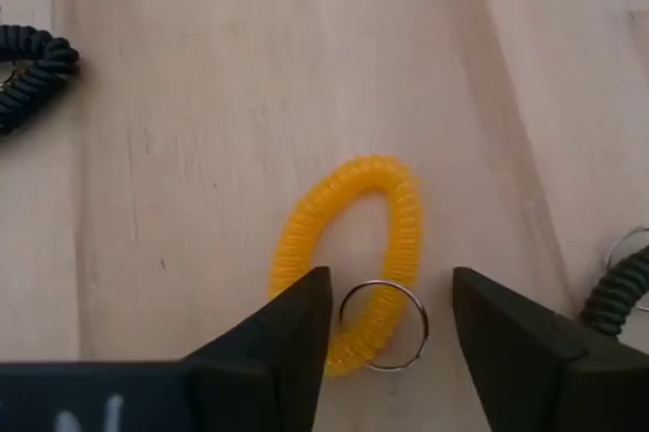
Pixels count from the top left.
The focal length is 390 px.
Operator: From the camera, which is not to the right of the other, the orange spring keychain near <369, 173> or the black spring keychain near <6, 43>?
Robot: The black spring keychain
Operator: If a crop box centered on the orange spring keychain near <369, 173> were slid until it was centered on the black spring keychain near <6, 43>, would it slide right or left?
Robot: Left
